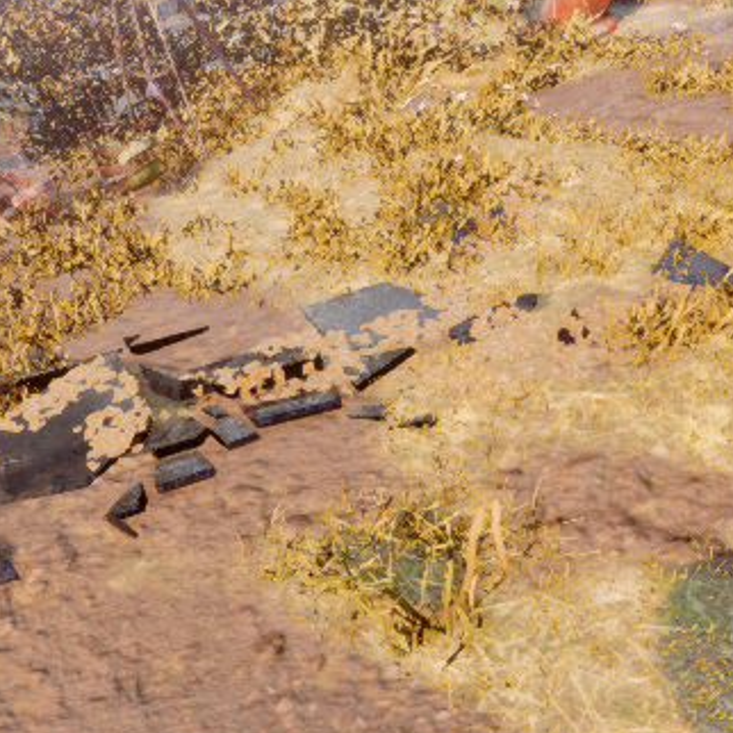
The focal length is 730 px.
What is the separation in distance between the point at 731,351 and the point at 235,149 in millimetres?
13698

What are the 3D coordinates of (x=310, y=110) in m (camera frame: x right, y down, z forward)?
(-1.61, -6.40, 20.47)

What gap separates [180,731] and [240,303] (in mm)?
7532

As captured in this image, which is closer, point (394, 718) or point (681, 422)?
point (394, 718)

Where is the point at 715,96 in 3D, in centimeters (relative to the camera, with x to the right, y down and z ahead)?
(619, -466, 1548)

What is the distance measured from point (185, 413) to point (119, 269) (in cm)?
569

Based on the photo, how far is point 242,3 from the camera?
37894 mm

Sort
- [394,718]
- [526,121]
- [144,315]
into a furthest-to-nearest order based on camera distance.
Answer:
[526,121] → [144,315] → [394,718]

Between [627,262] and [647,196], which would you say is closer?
[627,262]

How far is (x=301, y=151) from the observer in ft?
58.0

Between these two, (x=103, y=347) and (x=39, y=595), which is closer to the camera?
(x=39, y=595)

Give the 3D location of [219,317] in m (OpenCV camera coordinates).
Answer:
(-2.24, -0.68, 11.07)

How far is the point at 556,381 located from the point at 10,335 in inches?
321

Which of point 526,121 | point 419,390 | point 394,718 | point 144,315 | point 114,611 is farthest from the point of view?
point 526,121

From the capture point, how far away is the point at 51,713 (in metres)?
4.98

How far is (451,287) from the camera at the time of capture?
10.7 metres

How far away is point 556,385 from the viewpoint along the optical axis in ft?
25.8

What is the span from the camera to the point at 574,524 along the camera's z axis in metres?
6.24

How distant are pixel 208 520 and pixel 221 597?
111 cm

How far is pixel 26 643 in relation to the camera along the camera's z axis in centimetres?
578

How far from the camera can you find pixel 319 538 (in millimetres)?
6616

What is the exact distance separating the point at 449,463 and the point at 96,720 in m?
4.10

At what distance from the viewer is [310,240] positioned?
12.5 metres
